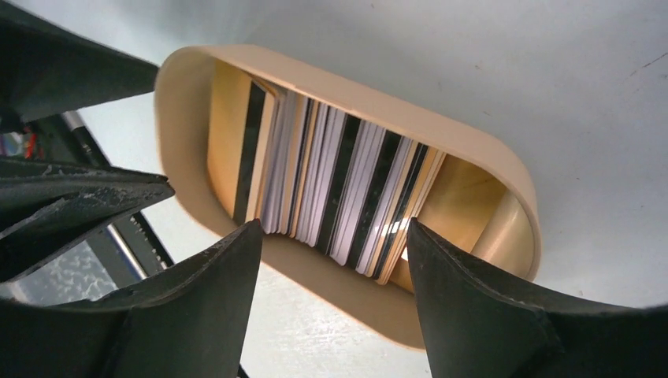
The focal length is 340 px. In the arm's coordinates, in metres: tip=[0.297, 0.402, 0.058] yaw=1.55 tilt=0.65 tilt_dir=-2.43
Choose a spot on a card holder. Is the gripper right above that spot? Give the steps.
Card holder: at (479, 209)
Where the gripper would land: (350, 210)
Gap right in the picture ~ 0.056 m
Gap up in the picture ~ 0.010 m
Picture right, in the arm's axes = (cos(yaw), sin(yaw)) = (cos(1.55), sin(1.55)) = (0.021, 1.000)
Picture up, in the arm's axes = (-sin(yaw), cos(yaw)) = (-1.000, 0.021)
Move = gap right * picture right + gap up * picture up = 0.056 * (0.021, 1.000) + 0.010 * (-1.000, 0.021) = (-0.009, 0.056) m
Goal = tip + move = (0.297, 0.402) + (-0.009, 0.056) = (0.288, 0.458) m
Distance to move = sqrt((-0.009)**2 + 0.056**2) = 0.057 m
Lined up (within 0.02 m)? 0.057 >= 0.02, so no
